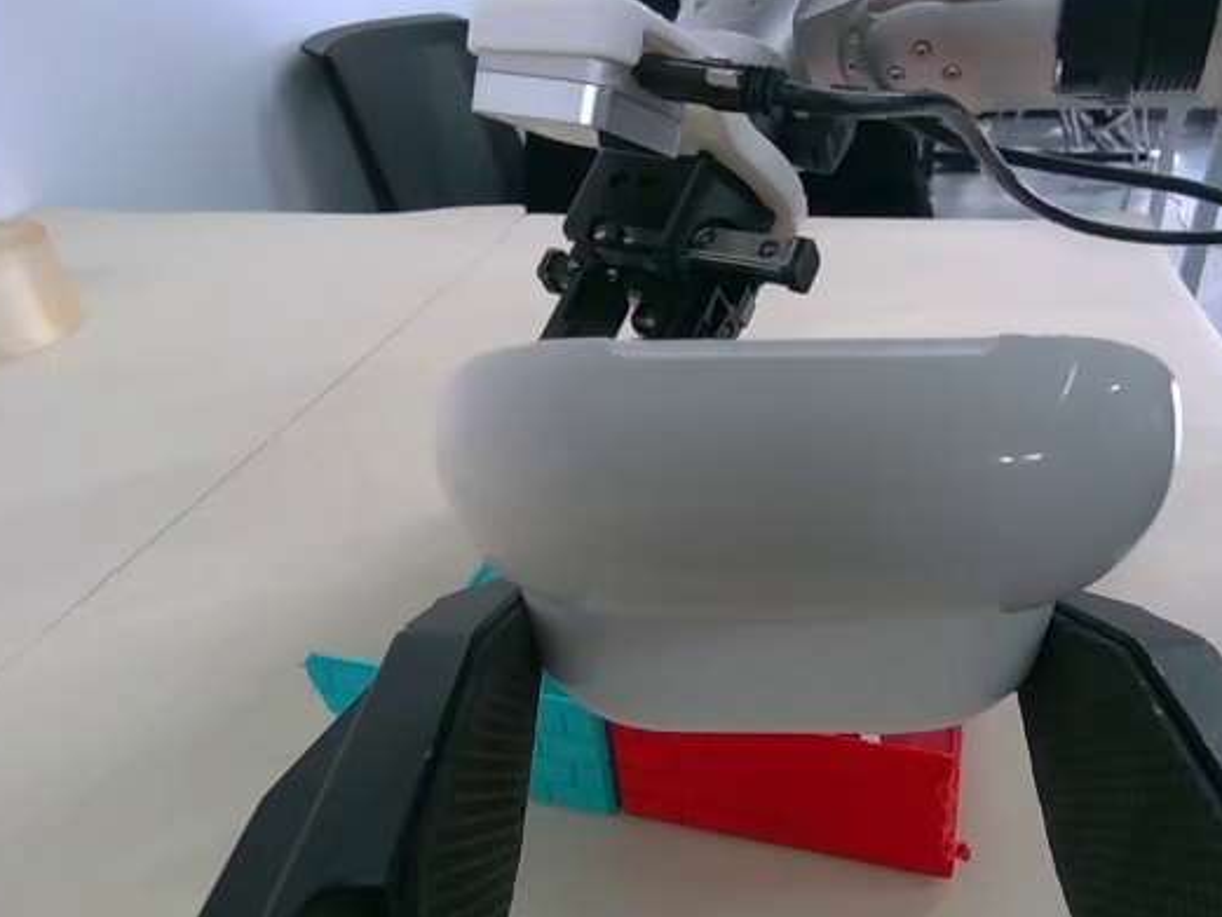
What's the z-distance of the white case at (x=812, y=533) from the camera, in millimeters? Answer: It's roughly 73 millimeters from the lens.
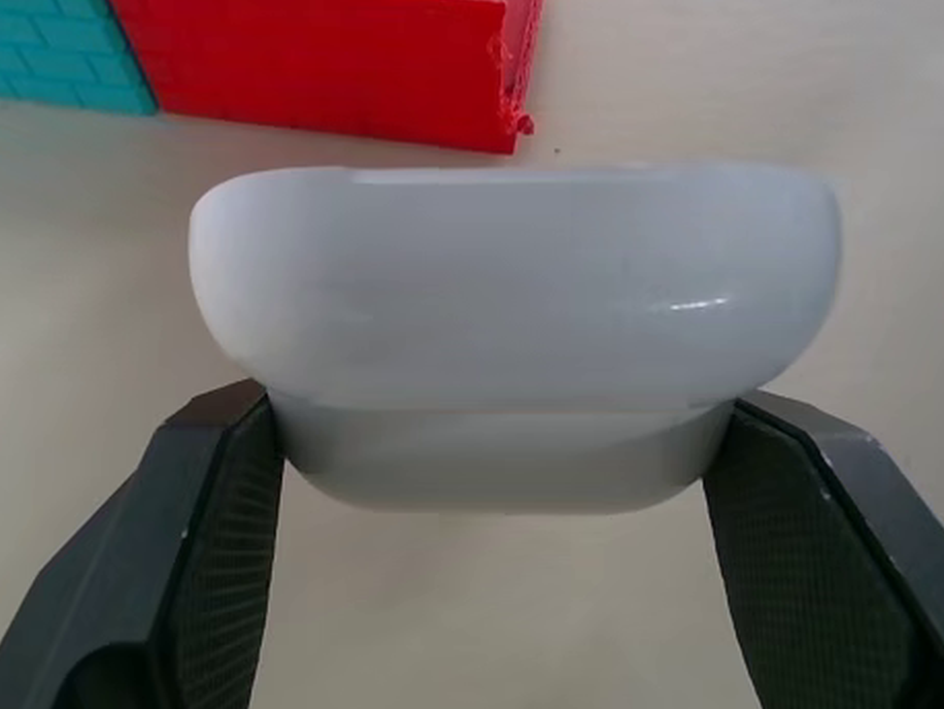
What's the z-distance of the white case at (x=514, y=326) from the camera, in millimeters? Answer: It's roughly 71 millimeters from the lens.
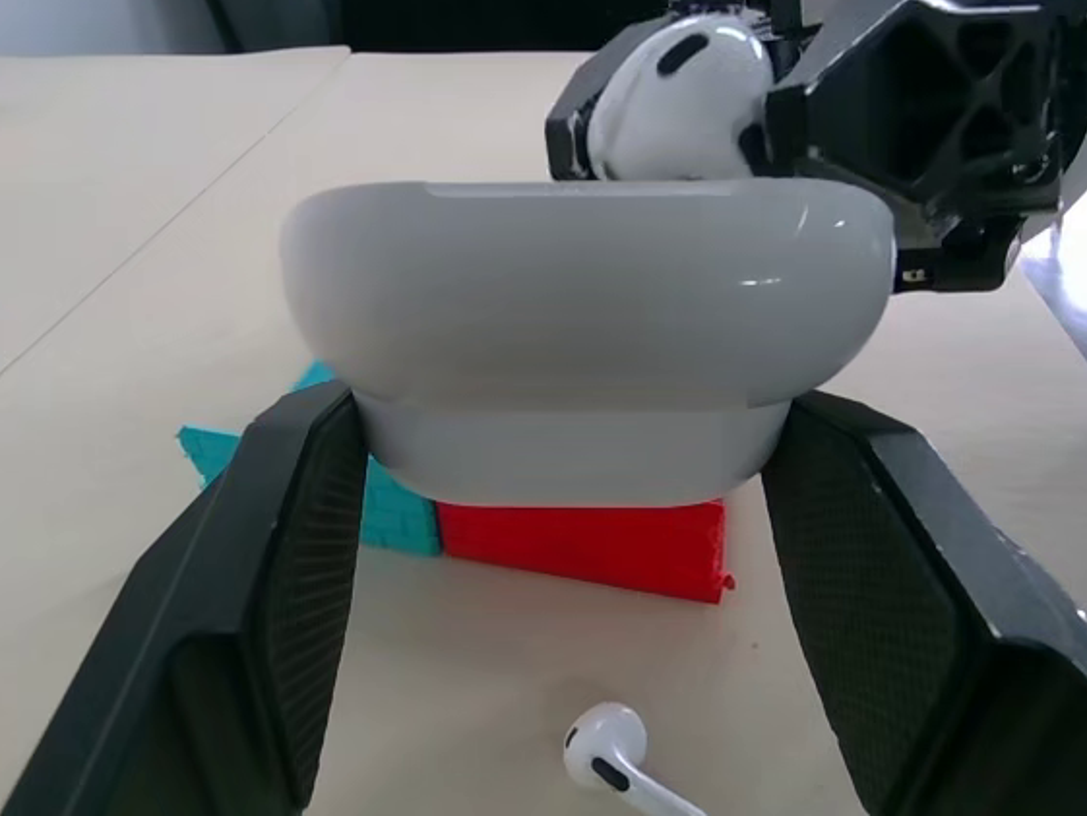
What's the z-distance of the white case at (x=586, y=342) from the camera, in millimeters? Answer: It's roughly 71 millimeters from the lens.
